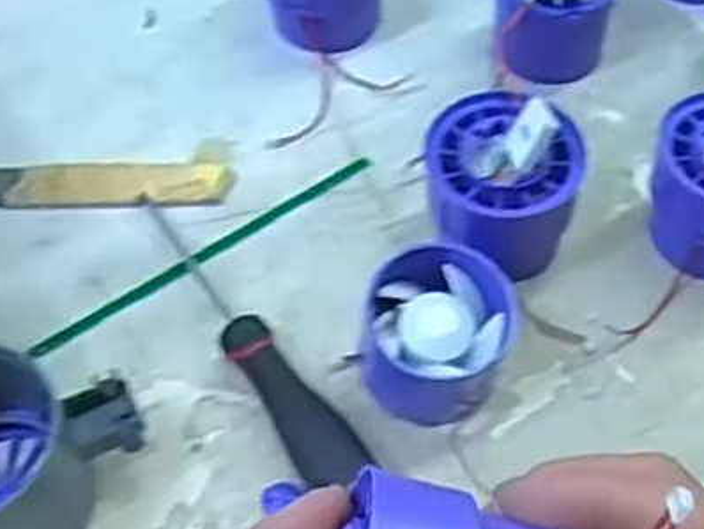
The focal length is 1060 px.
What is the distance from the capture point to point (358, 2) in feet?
1.48

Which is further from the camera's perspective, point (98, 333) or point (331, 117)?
point (331, 117)

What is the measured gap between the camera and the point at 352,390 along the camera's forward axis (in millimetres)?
368

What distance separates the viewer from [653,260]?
392mm

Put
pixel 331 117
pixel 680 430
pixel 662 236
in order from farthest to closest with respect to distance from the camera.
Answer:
pixel 331 117 > pixel 662 236 > pixel 680 430

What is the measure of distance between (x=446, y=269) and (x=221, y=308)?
0.09 m

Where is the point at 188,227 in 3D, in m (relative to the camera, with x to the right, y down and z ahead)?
(-0.060, -0.013, 0.407)

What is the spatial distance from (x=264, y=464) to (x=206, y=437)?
2.2 cm

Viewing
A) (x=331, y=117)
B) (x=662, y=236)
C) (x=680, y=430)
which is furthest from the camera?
(x=331, y=117)

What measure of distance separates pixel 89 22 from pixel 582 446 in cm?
28.3

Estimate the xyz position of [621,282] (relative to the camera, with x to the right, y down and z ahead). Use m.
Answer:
(0.100, 0.007, 0.387)

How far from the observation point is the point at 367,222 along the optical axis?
16.25 inches

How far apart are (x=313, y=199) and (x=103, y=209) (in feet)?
0.26

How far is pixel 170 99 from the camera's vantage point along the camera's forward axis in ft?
1.49

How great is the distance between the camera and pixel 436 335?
345mm

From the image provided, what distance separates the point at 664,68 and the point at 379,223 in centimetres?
14.2

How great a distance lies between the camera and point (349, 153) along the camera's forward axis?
0.43 m

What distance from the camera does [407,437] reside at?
35.6cm

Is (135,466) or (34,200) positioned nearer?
(135,466)

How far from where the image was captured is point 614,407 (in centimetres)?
35.9

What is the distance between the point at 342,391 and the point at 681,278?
131mm

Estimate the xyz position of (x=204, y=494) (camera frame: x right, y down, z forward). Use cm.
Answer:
(-4.7, 7.5, 34.9)
